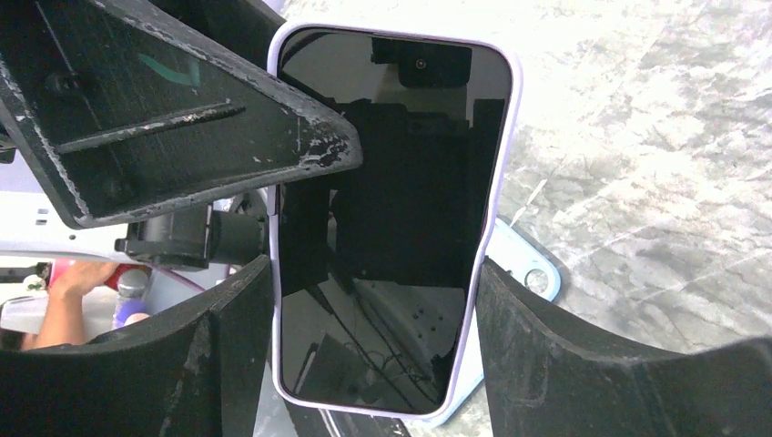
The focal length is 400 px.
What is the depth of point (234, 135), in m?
0.11
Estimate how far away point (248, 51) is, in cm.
17.2
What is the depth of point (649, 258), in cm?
21.5
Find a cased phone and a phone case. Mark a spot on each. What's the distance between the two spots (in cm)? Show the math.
Cased phone: at (381, 227), depth ≈ 13.0 cm
Phone case: at (381, 29), depth ≈ 10.7 cm
Gap in the image plane ≈ 5.4 cm
Depth gap = 13.0 − 10.7 = 2.3 cm
Straight-line distance = √(gap in the image plane² + depth gap²) = √(5.4² + 2.3²) = 5.9 cm
